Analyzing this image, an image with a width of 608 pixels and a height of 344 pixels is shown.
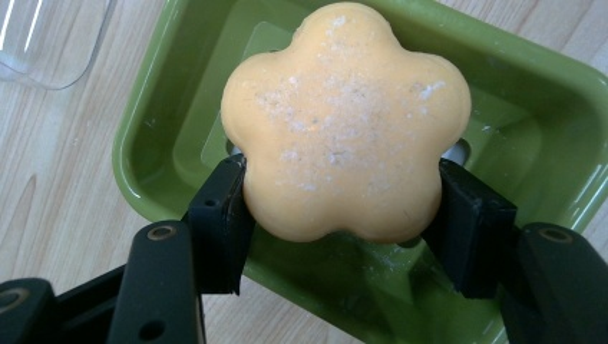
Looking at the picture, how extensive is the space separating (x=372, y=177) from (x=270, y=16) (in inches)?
3.11

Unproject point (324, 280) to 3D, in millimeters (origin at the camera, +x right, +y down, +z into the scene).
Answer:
(7, 35, 99)

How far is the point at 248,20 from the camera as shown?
0.368 ft

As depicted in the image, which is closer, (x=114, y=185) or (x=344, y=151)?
(x=344, y=151)

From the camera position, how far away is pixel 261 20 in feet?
0.376

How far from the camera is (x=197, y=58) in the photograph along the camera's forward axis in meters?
0.096

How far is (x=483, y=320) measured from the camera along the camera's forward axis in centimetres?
7.5

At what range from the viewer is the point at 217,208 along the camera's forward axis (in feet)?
0.225

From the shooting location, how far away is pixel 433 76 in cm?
6.6

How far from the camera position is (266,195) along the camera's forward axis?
0.228 ft

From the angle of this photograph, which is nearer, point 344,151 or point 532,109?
point 344,151

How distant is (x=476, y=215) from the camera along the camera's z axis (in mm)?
66

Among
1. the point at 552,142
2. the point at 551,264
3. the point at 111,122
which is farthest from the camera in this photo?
the point at 111,122

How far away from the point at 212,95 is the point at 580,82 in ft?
0.335

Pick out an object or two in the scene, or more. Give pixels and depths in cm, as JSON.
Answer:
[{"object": "green dish", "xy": [172, 92], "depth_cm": 9.3}, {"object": "orange flower-shaped soap", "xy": [344, 122], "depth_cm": 6.5}]

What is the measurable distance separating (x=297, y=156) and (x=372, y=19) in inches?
1.31

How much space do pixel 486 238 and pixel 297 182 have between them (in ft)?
0.141

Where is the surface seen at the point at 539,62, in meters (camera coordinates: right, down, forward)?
(0.054, -0.025, 0.069)
